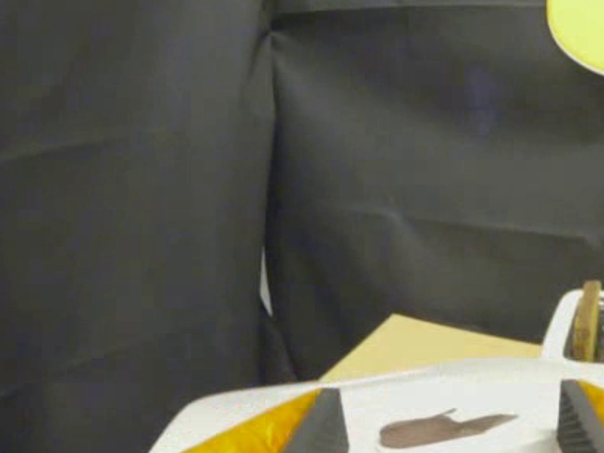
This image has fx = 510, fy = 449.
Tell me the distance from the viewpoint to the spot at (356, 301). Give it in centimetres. 85.5 centimeters
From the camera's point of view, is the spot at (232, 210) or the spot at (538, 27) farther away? the spot at (232, 210)
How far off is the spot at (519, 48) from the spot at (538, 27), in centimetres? 4.3 centimeters
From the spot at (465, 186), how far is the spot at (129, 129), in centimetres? 51.4 centimeters
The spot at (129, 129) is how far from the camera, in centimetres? 72.2 centimeters
